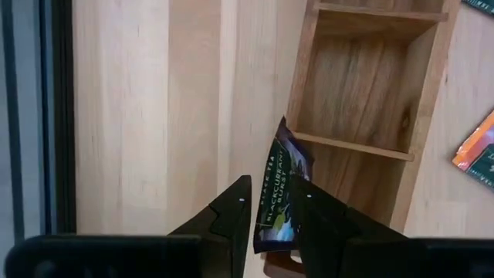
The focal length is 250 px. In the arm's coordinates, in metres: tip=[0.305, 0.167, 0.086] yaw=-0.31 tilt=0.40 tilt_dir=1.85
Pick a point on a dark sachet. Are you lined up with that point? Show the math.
Dark sachet: at (290, 161)
Where the gripper would land: (280, 174)
Error right in the image ≈ 0.005 m
Error up in the image ≈ 0.006 m
Image right, in the arm's axes = (cos(yaw), sin(yaw)) = (cos(-0.31), sin(-0.31)) = (0.952, -0.305)
Image up, in the arm's axes = (-sin(yaw), cos(yaw)) = (0.305, 0.952)
Move = error right × image right + error up × image up = 0.005 × (0.952, -0.305) + 0.006 × (0.305, 0.952) = (0.007, 0.004) m
Target = tip + move = (0.305, 0.167) + (0.007, 0.004) = (0.312, 0.171) m
Length of the move = √(0.007² + 0.004²) = 0.008 m
Lined up (within 0.02 m)? 0.008 < 0.02, so yes
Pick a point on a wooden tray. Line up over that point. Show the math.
Wooden tray: at (374, 45)
Where the gripper would land: (280, 174)
Error right in the image ≈ 0.061 m
Error up in the image ≈ 0.086 m
Image right, in the arm's axes = (cos(yaw), sin(yaw)) = (cos(-0.31), sin(-0.31)) = (0.952, -0.305)
Image up, in the arm's axes = (-sin(yaw), cos(yaw)) = (0.305, 0.952)
Move = error right × image right + error up × image up = 0.061 × (0.952, -0.305) + 0.086 × (0.305, 0.952) = (0.084, 0.063) m
Target = tip + move = (0.305, 0.167) + (0.084, 0.063) = (0.389, 0.230) m
Length of the move = √(0.084² + 0.063²) = 0.105 m
Lined up before moving (within 0.02 m)? 0.105 ≥ 0.02, so no
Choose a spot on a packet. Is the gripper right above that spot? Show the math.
Packet: at (474, 158)
Where the gripper would land: (280, 174)
Error right in the image ≈ 0.128 m
Error up in the image ≈ 0.005 m
Image right, in the arm's axes = (cos(yaw), sin(yaw)) = (cos(-0.31), sin(-0.31)) = (0.952, -0.305)
Image up, in the arm's axes = (-sin(yaw), cos(yaw)) = (0.305, 0.952)
Move = error right × image right + error up × image up = 0.128 × (0.952, -0.305) + 0.005 × (0.305, 0.952) = (0.123, -0.034) m
Target = tip + move = (0.305, 0.167) + (0.123, -0.034) = (0.428, 0.133) m
Length of the move = √(0.123² + (-0.034)²) = 0.128 m
Lined up (within 0.02 m)? 0.128 ≥ 0.02, so no
